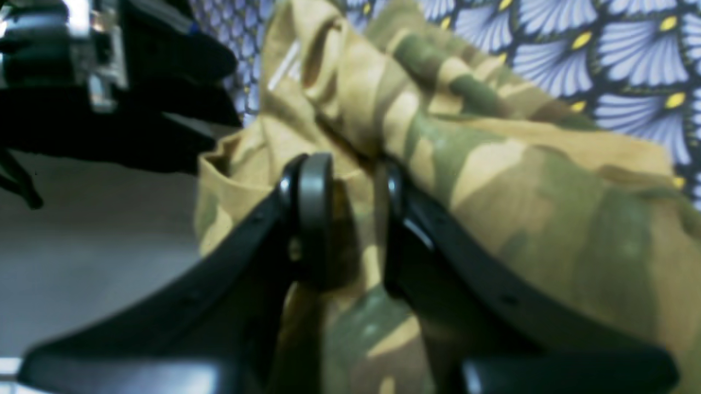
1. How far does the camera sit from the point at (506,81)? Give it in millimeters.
About 113 mm.
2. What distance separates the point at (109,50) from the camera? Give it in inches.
About 7.6 in.
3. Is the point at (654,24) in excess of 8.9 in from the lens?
No.
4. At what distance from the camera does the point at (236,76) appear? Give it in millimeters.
About 294 mm.
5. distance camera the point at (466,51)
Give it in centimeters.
About 12.4 cm.
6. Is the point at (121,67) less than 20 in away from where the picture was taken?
Yes.
